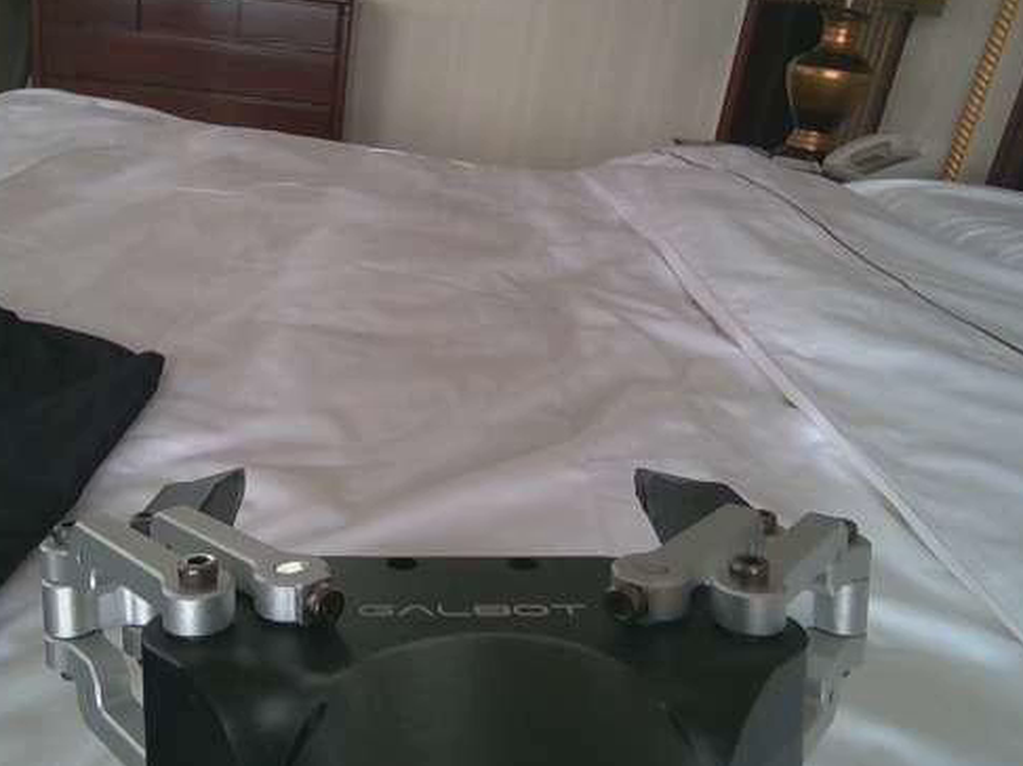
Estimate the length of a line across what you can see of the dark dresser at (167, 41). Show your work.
Real span ≈ 113.2 cm
Endpoints: (35, 27), (347, 62)
Apparent span = sqrt((347 - 35)^2 + (62 - 27)^2) = 314 px
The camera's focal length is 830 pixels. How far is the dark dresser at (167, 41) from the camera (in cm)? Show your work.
Depth = focal length * real span / apparent span = 830 * 113.2 / 314 = 299.2 cm
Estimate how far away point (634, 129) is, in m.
3.540
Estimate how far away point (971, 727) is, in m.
0.382
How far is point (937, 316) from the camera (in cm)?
73.1
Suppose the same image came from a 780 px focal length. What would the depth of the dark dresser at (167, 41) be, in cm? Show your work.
Depth = focal length * real span / apparent span = 780 * 113.2 / 314 = 281.2 cm
